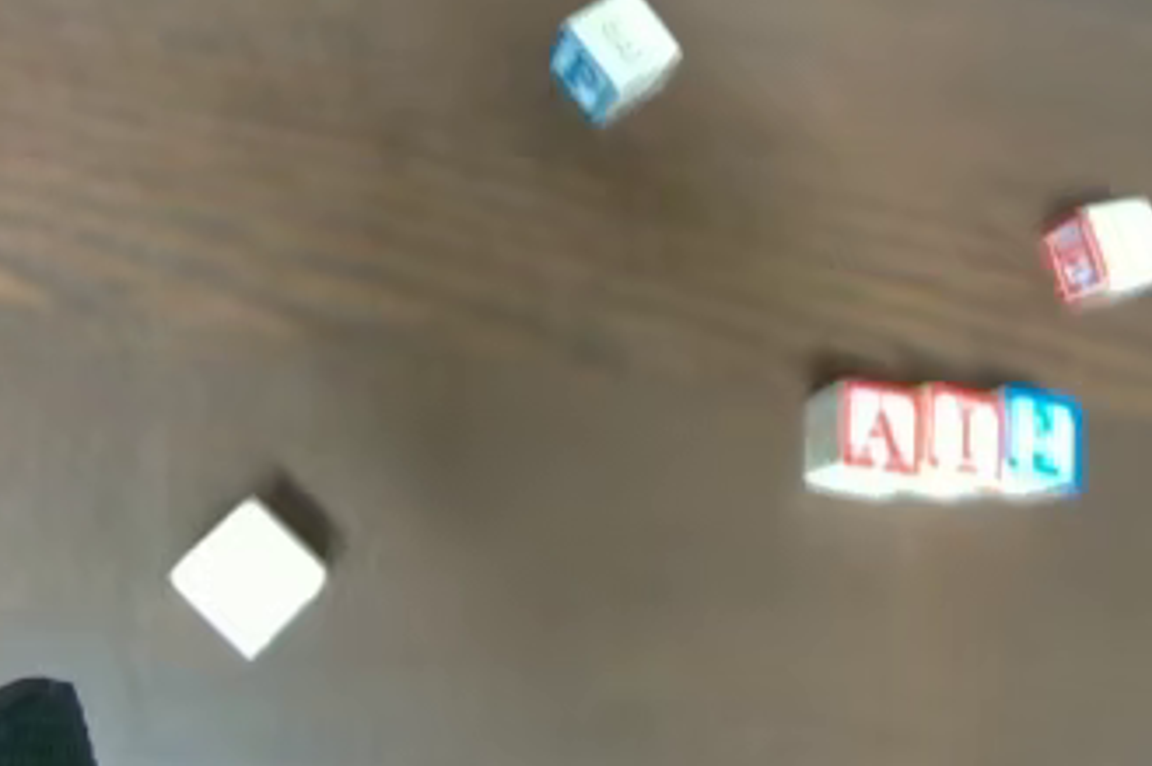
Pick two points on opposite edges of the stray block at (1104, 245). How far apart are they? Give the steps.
Real size ≈ 3.9 cm
Opposite edges: (1091, 204), (1123, 300)
Size in the image = √((1123 − 1091)² + (300 − 204)²) = 101 px
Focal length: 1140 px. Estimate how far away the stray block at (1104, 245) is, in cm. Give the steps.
Depth = focal length × real size ÷ size in the image = 1140 × 3.9 ÷ 101 = 44.0 cm
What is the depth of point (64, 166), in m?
0.354
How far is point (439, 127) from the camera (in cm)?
39.4
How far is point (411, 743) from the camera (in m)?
0.337
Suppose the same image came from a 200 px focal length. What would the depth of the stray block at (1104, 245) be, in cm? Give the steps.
Depth = focal length × real size ÷ size in the image = 200 × 3.9 ÷ 101 = 7.7 cm
